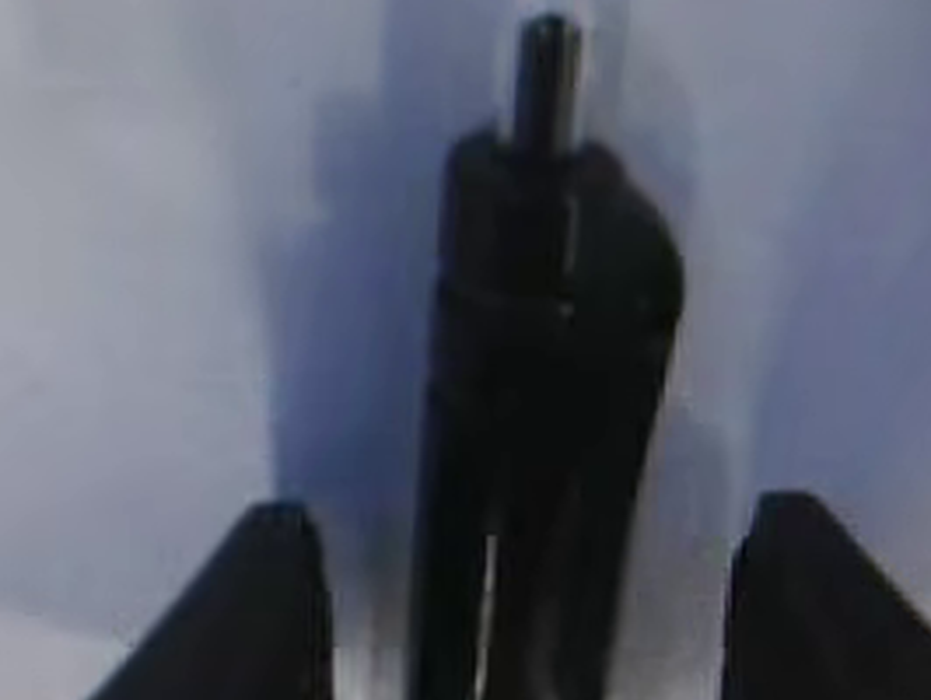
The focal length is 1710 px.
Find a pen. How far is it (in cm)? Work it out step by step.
Pixel: (561, 264)
Edge pixels: (413, 527), (626, 546)
Size in pixels = sqrt((626 - 413)^2 + (546 - 527)^2) = 214 px
Physical size ≈ 1.4 cm
Distance = focal length * physical size / size in pixels = 1710 * 1.4 / 214 = 11.2 cm
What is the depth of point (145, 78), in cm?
11.2
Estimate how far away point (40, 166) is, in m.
0.114
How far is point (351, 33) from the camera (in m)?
0.110
